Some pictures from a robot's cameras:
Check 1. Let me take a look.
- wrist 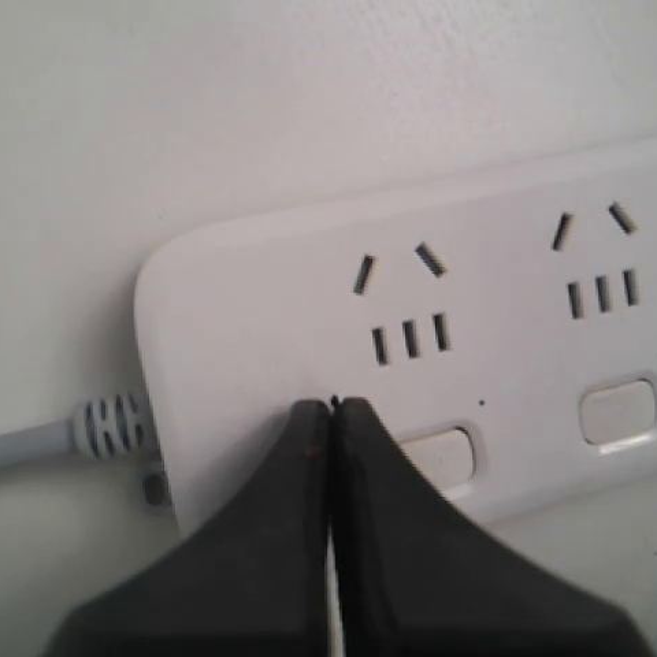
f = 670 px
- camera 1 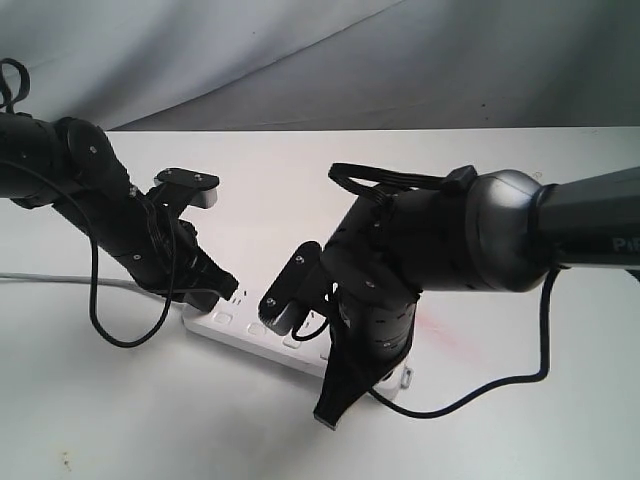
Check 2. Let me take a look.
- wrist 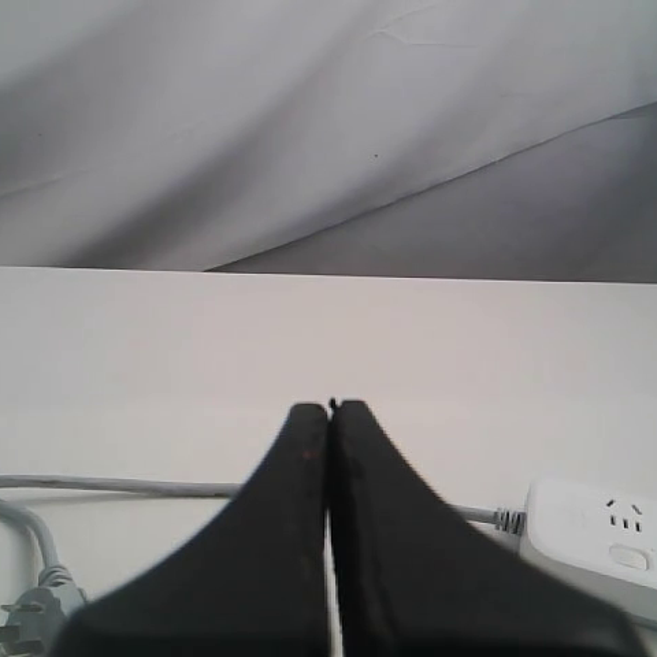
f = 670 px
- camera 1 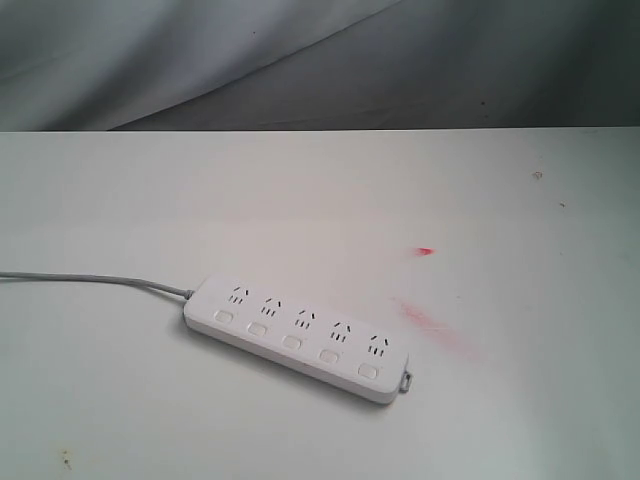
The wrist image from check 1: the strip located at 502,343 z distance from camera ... 13.4 centimeters
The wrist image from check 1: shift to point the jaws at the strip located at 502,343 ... 3.4 centimeters right and 1.6 centimeters up
